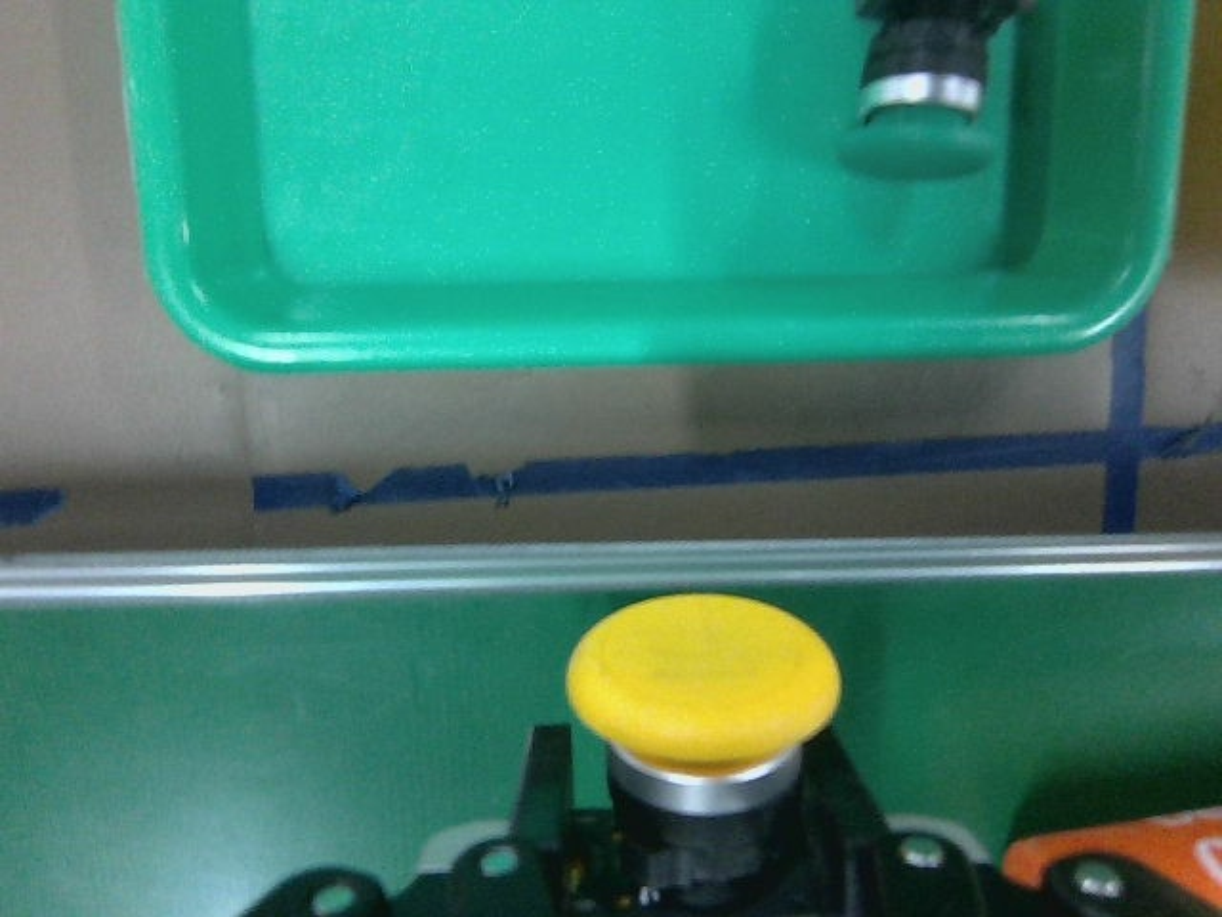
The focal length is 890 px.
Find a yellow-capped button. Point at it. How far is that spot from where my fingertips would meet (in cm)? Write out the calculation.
Where the fingertips would meet: at (680, 778), depth ≈ 16.0 cm
Yellow-capped button: at (697, 682), depth ≈ 14.0 cm
Forward = object depth − fingertip depth = 14.0 − 16.0 = -2.0 cm
Right of the fingertips ≈ 0.1 cm
Down from the fingertips ≈ -2.2 cm
Total distance = √(forward² + right² + down²) = √((-2.0)² + 0.1² + (-2.2)²) = 3.0 cm
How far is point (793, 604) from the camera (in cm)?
18.9
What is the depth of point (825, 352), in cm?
22.1
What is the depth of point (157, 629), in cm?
17.9
